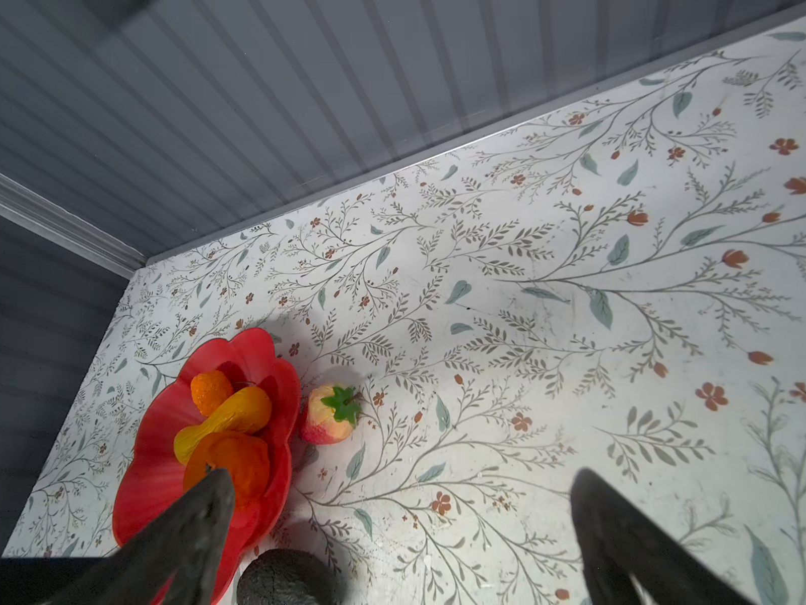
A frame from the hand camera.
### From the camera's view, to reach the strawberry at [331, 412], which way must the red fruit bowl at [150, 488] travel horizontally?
right

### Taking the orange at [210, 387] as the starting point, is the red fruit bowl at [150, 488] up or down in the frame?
down

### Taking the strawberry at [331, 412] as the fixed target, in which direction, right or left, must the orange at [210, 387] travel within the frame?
right

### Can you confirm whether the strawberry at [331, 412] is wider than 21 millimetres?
yes

